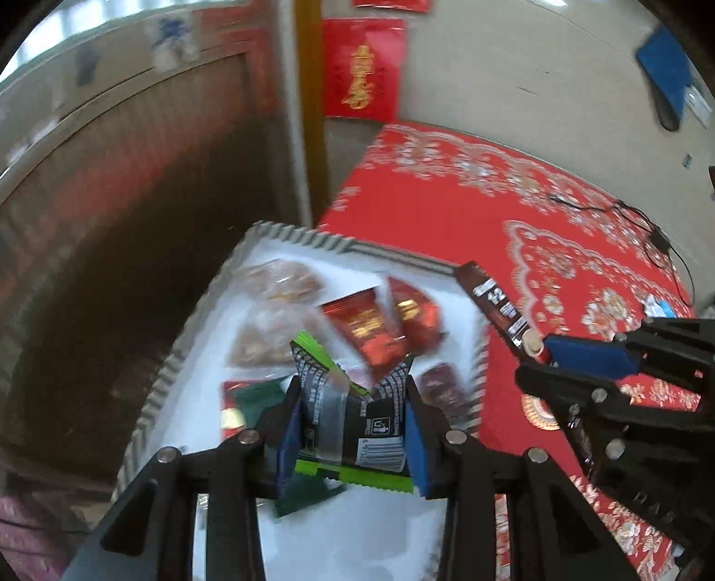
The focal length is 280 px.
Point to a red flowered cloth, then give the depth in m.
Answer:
(447,211), 0.344 m

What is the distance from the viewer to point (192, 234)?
358 mm

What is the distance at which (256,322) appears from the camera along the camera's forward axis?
0.644 feet

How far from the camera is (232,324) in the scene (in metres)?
0.228

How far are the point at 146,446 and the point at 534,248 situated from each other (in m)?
0.464

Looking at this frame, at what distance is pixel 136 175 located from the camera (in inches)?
8.95

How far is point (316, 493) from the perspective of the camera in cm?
14.5

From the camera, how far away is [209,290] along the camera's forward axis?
0.210 meters

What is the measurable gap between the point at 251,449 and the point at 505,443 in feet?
0.660

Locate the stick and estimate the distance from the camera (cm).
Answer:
[497, 302], 13.3 cm

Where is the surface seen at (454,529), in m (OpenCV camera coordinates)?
(0.022, 0.051, 0.042)

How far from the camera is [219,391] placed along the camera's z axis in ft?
0.629

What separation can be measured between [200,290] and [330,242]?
276mm

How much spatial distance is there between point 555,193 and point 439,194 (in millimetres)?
281

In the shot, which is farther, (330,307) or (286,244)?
(286,244)

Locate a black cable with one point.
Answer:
(630,211)

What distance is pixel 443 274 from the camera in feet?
0.799

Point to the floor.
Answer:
(80,316)

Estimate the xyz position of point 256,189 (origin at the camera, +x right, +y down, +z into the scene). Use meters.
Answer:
(-0.197, -0.203, 0.507)

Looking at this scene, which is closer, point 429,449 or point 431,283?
point 429,449

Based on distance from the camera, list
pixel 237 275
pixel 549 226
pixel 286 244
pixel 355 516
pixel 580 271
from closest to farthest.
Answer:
pixel 355 516 → pixel 237 275 → pixel 286 244 → pixel 580 271 → pixel 549 226
